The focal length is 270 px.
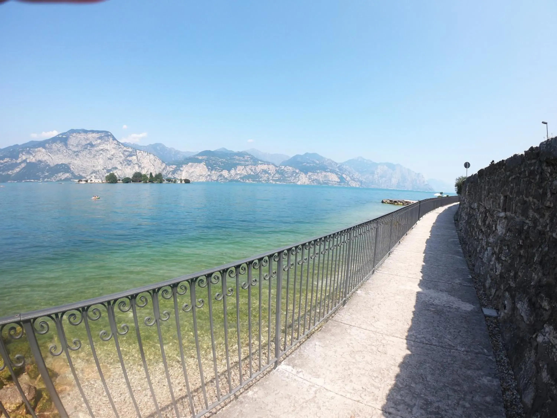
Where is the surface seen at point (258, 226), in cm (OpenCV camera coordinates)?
(-188, 163, 2523)

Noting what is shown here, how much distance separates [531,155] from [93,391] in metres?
7.46

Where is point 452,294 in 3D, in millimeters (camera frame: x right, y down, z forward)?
(3446, 1693, 5297)

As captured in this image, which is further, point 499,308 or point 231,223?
point 231,223

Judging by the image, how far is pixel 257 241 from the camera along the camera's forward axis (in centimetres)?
1764

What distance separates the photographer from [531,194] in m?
3.72

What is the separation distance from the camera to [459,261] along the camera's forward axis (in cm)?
757

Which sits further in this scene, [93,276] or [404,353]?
[93,276]

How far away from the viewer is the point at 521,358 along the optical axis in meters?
2.87

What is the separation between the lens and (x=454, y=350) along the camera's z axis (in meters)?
3.55

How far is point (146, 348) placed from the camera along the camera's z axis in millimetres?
5133

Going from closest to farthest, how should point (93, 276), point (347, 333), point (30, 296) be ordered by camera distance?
point (347, 333) → point (30, 296) → point (93, 276)

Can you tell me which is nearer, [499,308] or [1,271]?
[499,308]

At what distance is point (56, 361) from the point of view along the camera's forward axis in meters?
4.83

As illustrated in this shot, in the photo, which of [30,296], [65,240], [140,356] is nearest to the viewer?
[140,356]

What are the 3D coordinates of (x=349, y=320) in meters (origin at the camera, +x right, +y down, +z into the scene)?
(1.14, 1.80, 4.31)

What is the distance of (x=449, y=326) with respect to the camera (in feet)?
13.5

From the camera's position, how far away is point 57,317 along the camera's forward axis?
1656 millimetres

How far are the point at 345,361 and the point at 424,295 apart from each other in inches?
111

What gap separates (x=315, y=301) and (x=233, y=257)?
382 inches

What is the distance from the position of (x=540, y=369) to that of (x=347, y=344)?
1943 mm

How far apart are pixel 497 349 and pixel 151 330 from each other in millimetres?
6227

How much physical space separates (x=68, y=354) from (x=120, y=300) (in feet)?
1.39
